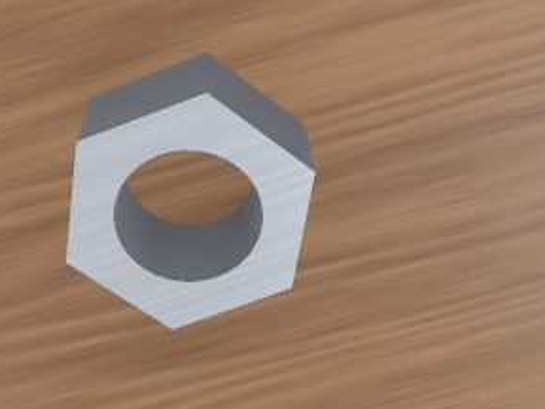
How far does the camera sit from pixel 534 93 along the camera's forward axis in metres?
0.15

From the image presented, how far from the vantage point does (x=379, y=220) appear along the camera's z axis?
155mm

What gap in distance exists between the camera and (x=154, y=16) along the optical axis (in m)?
0.14

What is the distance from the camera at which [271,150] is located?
130mm

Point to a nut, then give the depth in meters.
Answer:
(180, 254), 0.145 meters

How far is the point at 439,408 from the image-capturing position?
0.17 meters

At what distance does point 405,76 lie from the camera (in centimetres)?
14.4

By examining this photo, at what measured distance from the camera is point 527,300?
6.44 inches

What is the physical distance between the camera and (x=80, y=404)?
16.8 cm
